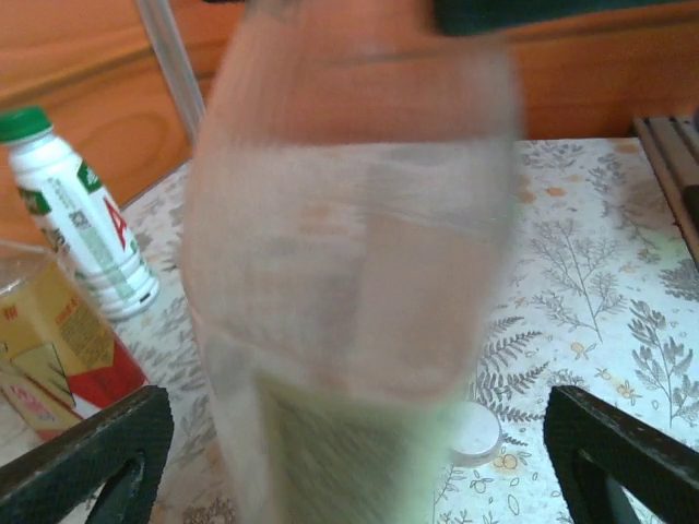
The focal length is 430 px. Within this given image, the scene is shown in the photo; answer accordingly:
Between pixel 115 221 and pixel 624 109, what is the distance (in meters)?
0.653

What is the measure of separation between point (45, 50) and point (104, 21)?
0.378 feet

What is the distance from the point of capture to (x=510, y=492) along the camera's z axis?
0.236m

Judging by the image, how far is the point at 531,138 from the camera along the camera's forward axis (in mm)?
641

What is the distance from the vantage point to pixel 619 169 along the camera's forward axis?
492 mm

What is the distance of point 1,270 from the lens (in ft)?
0.760

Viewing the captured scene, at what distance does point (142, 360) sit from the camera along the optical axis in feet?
1.223

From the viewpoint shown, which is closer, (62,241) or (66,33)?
(62,241)

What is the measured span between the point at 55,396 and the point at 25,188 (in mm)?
182

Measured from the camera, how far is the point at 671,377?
274 mm

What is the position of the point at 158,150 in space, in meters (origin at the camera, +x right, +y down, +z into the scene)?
(-0.345, -0.200, 0.765)

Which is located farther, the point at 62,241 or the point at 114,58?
the point at 114,58

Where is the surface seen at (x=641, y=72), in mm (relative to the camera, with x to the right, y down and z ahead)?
(384, -249, 556)

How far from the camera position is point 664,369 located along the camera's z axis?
0.280 meters

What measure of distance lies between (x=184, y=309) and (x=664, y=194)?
1.654 ft

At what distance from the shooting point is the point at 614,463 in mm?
71

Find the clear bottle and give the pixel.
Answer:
(350, 306)

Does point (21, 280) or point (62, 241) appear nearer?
point (21, 280)
